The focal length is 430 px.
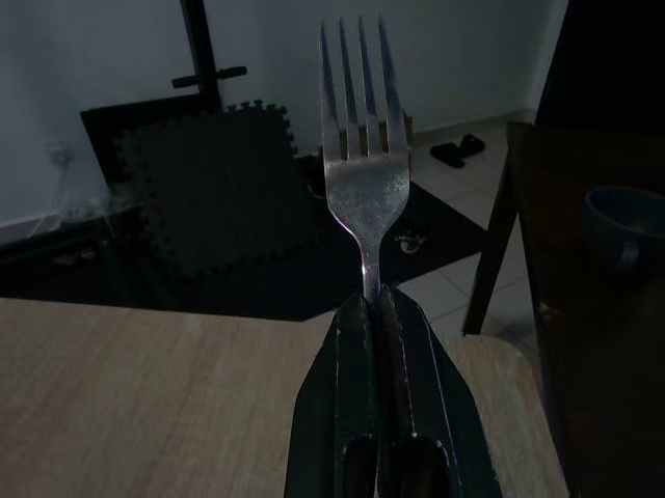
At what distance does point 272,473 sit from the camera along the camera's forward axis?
0.240 meters

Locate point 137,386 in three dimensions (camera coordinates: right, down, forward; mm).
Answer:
(-137, 96, 291)

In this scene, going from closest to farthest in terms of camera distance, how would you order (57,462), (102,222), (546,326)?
(57,462)
(546,326)
(102,222)

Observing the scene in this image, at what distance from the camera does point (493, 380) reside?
28.5cm

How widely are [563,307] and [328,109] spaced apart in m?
0.358

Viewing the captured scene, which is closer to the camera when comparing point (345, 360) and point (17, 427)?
point (345, 360)

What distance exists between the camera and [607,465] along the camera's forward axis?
253 millimetres

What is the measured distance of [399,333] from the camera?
83 mm

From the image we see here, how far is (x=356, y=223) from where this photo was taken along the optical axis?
11.6cm

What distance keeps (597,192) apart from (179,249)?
1109 mm

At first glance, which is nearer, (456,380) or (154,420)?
(456,380)

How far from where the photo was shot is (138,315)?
0.345 meters

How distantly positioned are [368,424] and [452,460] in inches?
0.52

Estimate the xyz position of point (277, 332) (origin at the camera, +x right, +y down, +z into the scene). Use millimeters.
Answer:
(-44, 65, 324)

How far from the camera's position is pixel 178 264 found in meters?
1.267

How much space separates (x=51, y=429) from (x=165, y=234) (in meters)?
1.049

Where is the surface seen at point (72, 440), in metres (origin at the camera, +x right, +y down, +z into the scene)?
(-0.163, 0.119, 0.260)

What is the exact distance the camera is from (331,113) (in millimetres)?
125

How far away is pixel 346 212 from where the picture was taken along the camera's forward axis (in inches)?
4.61

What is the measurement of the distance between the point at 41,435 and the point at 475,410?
0.297 metres

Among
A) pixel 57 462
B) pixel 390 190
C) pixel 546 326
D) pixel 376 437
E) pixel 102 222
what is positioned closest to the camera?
pixel 376 437

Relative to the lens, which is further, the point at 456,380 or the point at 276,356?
the point at 276,356
